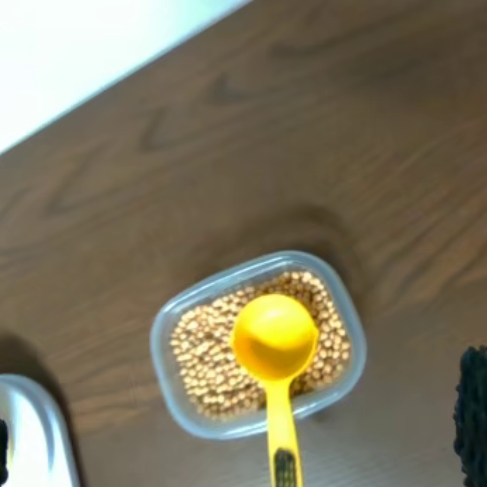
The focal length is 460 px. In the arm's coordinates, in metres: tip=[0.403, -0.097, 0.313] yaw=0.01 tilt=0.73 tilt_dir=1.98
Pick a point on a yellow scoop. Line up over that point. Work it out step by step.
Yellow scoop: pixel (275, 331)
Spot straight below the gripper: (331, 378)
Offset right in the image ≈ -0.040 m
Offset up in the image ≈ 0.034 m
Image right, in the arm's axes = (cos(yaw), sin(yaw)) = (cos(0.01), sin(0.01)) = (1.000, 0.010)
Image up, in the arm's axes = (-sin(yaw), cos(yaw)) = (-0.010, 1.000)
Move = offset right × image right + offset up × image up = -0.040 × (1.000, 0.010) + 0.034 × (-0.010, 1.000) = (-0.040, 0.034) m
Goal = tip + move = (0.403, -0.097) + (-0.040, 0.034) = (0.363, -0.063) m
Distance to move = √((-0.040)² + 0.034²) = 0.052 m
Lined up before the move (within 0.02 m)? 0.052 ≥ 0.02, so no
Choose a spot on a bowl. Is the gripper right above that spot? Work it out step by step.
Bowl: pixel (268, 266)
Spot straight below the gripper: (331, 378)
Offset right in the image ≈ -0.043 m
Offset up in the image ≈ 0.084 m
Image right, in the arm's axes = (cos(yaw), sin(yaw)) = (cos(0.01), sin(0.01)) = (1.000, 0.010)
Image up, in the arm's axes = (-sin(yaw), cos(yaw)) = (-0.010, 1.000)
Move = offset right × image right + offset up × image up = -0.043 × (1.000, 0.010) + 0.084 × (-0.010, 1.000) = (-0.044, 0.084) m
Goal = tip + move = (0.403, -0.097) + (-0.044, 0.084) = (0.359, -0.013) m
Distance to move = √((-0.044)² + 0.084²) = 0.095 m
Lined up (within 0.02 m)? 0.095 ≥ 0.02, so no
